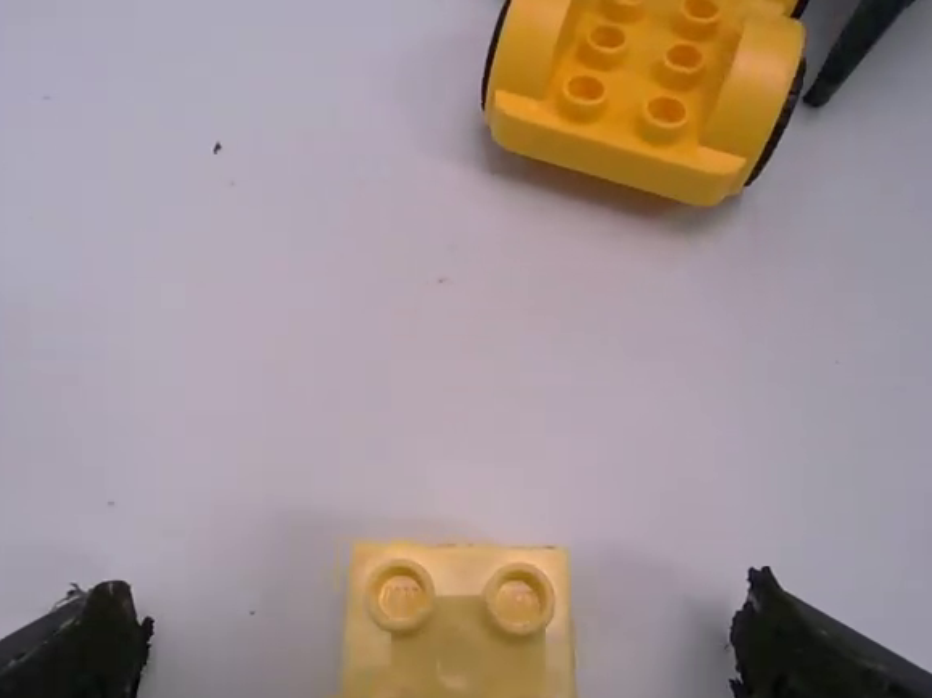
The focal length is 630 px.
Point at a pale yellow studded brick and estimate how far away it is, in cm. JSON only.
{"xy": [457, 676], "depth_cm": 8.5}
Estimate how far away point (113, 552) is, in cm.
11.2
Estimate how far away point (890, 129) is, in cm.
15.2
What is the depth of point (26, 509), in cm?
11.5
